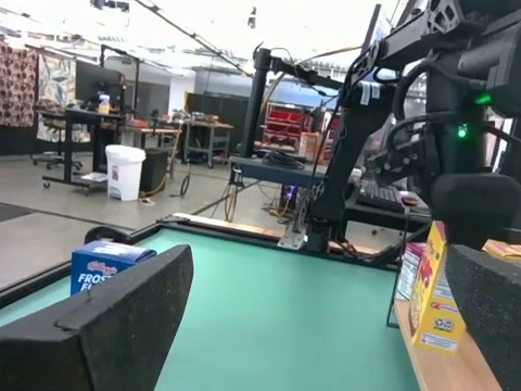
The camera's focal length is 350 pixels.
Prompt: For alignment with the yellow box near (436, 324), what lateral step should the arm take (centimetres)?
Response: right: 15.2 cm

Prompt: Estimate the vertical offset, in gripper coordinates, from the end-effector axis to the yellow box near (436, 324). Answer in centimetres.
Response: down: 20.6 cm

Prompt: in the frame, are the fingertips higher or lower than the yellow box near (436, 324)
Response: higher

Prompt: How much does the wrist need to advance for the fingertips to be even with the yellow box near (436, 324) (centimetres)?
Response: approx. 22.0 cm

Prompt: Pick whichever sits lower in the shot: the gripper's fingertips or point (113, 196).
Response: the gripper's fingertips

